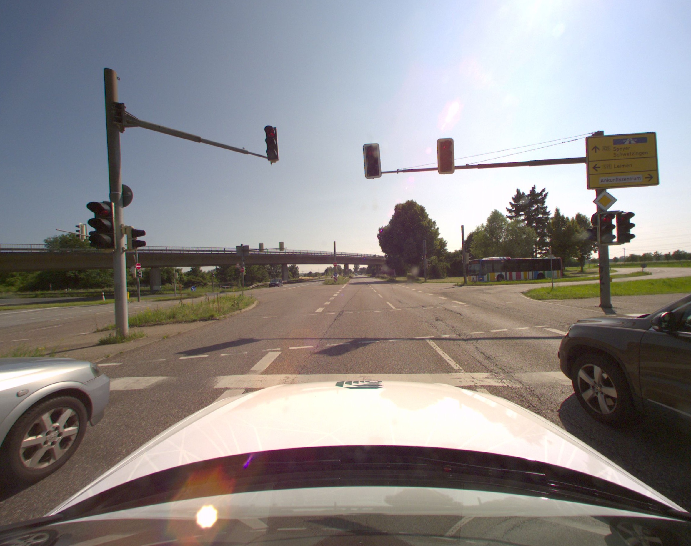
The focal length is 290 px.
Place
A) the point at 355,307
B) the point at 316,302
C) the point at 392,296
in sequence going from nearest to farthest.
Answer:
the point at 355,307, the point at 316,302, the point at 392,296

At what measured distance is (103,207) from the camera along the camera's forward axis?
279 inches

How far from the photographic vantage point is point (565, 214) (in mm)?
50242

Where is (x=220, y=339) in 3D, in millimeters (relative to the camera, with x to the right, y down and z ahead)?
(-3008, 1591, 6991)

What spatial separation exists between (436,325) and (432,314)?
2061 mm

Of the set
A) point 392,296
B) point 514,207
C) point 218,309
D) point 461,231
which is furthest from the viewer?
point 514,207

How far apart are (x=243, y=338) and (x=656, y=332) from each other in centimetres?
711

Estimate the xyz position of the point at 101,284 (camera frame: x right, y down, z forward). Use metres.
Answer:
(-61.99, 3.01, 74.76)

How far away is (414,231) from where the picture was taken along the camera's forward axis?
5160 cm

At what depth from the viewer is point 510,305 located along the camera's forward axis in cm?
1188

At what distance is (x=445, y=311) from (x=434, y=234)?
140 ft

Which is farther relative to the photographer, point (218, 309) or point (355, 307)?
point (355, 307)

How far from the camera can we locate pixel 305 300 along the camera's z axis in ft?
56.6

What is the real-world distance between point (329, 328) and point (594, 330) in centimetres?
608

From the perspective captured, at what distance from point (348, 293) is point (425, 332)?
16153 millimetres

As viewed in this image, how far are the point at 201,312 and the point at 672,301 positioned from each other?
11.6 meters

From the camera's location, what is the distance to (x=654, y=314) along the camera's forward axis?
2.28 m

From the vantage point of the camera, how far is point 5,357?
2.60 meters

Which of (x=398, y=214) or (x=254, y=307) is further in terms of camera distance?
(x=398, y=214)

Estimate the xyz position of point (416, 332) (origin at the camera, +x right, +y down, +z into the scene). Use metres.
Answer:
(1.80, 1.50, 7.16)

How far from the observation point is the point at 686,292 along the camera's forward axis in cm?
215

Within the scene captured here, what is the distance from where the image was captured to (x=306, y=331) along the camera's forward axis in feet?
24.9

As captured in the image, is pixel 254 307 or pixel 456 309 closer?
pixel 456 309
